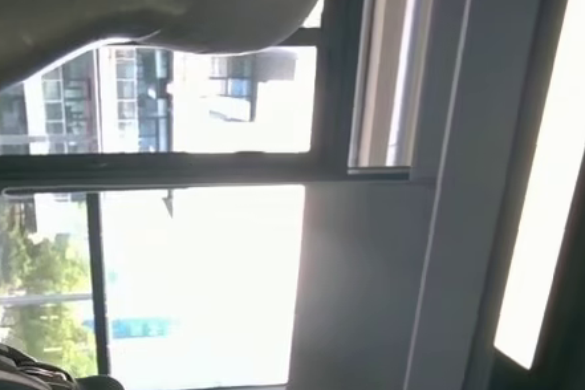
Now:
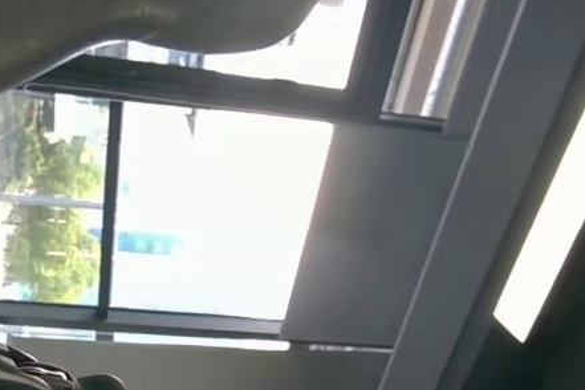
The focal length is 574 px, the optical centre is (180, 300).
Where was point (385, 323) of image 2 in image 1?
[389, 369]
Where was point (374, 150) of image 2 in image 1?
[347, 202]
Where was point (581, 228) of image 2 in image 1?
[560, 249]
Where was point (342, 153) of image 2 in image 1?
[317, 208]
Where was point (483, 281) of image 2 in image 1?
[479, 310]
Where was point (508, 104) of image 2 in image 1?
[466, 144]
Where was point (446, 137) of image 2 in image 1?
[414, 182]
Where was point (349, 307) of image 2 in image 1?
[350, 359]
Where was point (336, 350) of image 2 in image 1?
out of view
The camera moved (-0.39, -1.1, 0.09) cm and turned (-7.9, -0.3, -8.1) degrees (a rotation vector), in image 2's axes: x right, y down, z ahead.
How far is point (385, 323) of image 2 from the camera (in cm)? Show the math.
Match in image 1: (389, 369)
Lens distortion: small
With the camera's turn undone = (389, 369) rotated by (7.9, 0.3, 8.1) degrees = (384, 319)
Shift in y = 319 - 323 = -4 px, too small to triangulate
Depth ≈ 253.1 cm
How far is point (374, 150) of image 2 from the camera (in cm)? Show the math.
Match in image 1: (347, 202)
Lens distortion: small
With the camera's turn undone = (347, 202) rotated by (7.9, 0.3, 8.1) degrees = (374, 144)
Shift in y = 144 - 150 = -6 px, too small to triangulate
Depth ≈ 221.7 cm
